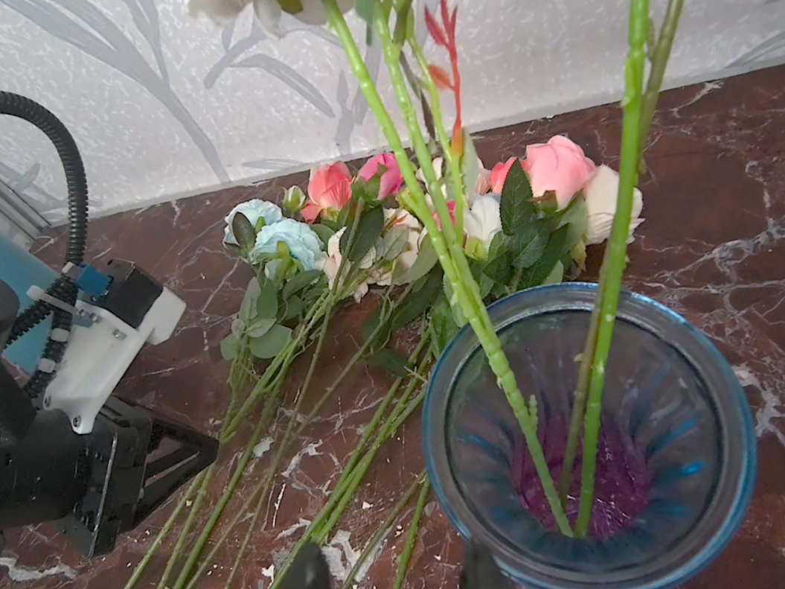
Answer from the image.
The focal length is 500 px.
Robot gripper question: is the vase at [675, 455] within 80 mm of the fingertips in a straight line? no
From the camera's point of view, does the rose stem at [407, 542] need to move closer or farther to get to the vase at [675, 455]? closer
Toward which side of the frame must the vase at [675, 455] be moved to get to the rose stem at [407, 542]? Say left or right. left
